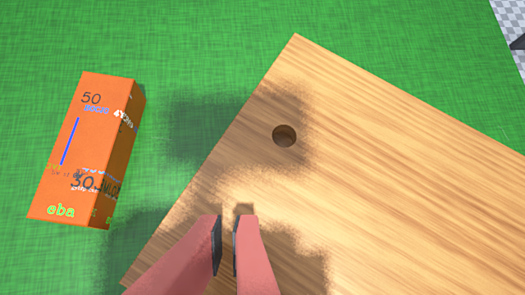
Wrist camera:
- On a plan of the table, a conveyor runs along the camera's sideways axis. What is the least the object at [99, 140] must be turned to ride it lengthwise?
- 83 degrees
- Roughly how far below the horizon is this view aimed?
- 70 degrees
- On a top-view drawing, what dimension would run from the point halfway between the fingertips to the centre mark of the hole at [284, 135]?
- 67 millimeters
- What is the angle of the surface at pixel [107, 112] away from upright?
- 90 degrees
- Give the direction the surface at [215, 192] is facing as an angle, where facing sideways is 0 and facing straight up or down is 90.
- 90 degrees
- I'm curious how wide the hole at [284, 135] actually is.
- 15 millimeters
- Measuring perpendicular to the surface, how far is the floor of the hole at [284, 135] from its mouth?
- 14 millimeters
